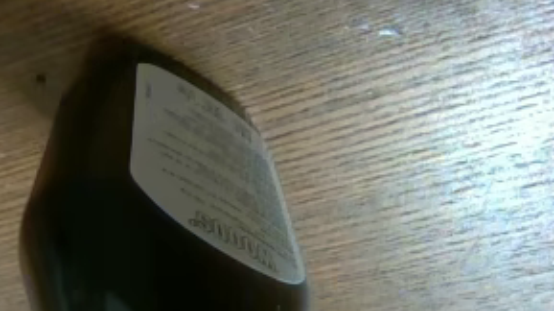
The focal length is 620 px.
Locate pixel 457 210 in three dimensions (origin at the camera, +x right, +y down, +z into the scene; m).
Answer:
(0.046, 0.015, 0.176)

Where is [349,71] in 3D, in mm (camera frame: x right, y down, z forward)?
(16, -19, 150)

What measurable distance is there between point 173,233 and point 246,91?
62 mm

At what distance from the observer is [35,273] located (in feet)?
0.305

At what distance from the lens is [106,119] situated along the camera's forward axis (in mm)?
117

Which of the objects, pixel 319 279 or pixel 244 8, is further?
pixel 319 279

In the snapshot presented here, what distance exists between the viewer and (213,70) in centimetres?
14.5

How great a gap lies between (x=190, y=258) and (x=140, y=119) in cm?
3.6

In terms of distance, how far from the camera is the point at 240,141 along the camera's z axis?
138mm

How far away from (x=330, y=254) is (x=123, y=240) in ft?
0.316

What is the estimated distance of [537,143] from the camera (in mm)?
168

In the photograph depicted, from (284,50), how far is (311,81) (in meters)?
0.010

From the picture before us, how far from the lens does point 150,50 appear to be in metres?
0.139

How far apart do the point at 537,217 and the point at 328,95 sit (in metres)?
0.070

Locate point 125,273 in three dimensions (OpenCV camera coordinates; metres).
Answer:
(-0.021, 0.017, 0.086)

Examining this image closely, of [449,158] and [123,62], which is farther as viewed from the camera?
[449,158]

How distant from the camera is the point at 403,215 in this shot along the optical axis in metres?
0.174

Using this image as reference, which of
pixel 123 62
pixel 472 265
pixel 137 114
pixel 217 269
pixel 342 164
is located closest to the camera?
pixel 217 269

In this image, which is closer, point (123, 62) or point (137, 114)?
point (137, 114)

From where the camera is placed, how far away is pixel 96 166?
10.1 cm

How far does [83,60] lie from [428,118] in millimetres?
83

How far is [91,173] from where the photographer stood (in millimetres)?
99

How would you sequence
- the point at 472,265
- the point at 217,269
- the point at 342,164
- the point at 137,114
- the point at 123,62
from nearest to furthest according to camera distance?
the point at 217,269
the point at 137,114
the point at 123,62
the point at 342,164
the point at 472,265
